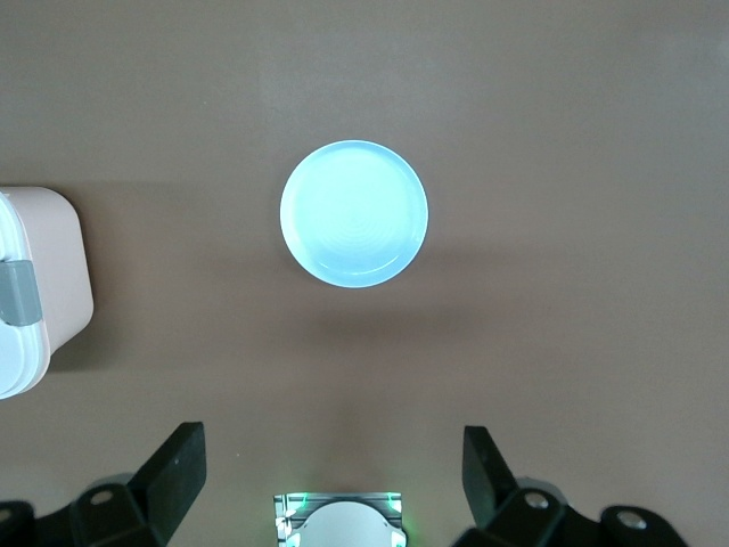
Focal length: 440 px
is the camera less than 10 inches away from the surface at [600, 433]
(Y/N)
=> N.
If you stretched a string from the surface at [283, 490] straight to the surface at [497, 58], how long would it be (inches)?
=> roughly 26.6 inches
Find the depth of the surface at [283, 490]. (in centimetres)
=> Around 67.9 centimetres.
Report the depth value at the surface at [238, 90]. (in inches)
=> Depth: 20.8 inches.
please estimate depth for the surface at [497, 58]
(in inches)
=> About 20.6 inches from the camera.
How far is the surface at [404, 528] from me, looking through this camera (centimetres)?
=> Roughly 70.2 centimetres from the viewpoint.
